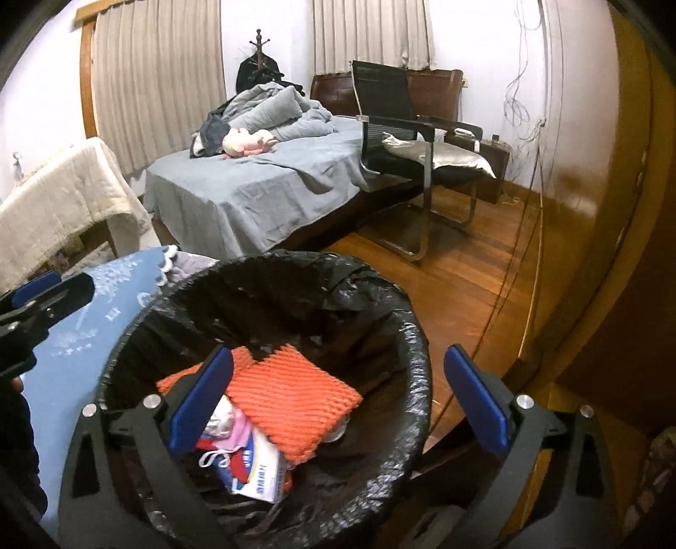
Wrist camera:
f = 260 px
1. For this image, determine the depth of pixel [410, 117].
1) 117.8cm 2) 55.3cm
1) 117.8cm
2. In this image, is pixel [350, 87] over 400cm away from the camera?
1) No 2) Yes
1) No
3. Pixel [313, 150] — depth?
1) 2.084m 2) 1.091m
2) 1.091m
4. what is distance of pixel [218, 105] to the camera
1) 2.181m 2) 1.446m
1) 2.181m
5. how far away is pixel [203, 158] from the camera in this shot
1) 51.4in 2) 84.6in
1) 51.4in
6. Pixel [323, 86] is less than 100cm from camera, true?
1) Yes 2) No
2) No
